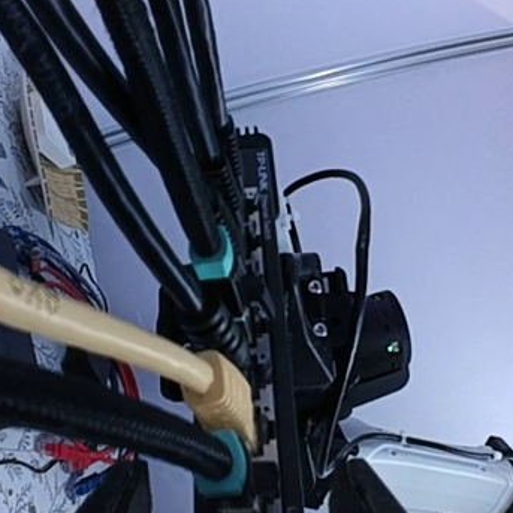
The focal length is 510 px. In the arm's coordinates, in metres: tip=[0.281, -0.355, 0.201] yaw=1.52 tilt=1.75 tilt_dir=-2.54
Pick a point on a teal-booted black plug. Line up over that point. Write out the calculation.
Teal-booted black plug: at (232, 486)
Spot straight below the gripper: (240, 480)
Error right in the picture ~ -0.004 m
Error up in the picture ~ -0.017 m
Picture right, in the arm's axes = (cos(yaw), sin(yaw)) = (cos(1.52), sin(1.52)) = (0.051, 0.999)
Picture up, in the arm's axes = (-sin(yaw), cos(yaw)) = (-0.999, 0.051)
Move = error right * picture right + error up * picture up = -0.004 * (0.051, 0.999) + (-0.017) * (-0.999, 0.051) = (0.017, -0.005) m
Target = tip + move = (0.281, -0.355) + (0.017, -0.005) = (0.298, -0.360) m
Length of the move = sqrt(0.017**2 + (-0.005)**2) = 0.018 m
Lined up already (within 0.02 m)? 0.018 < 0.02, so yes
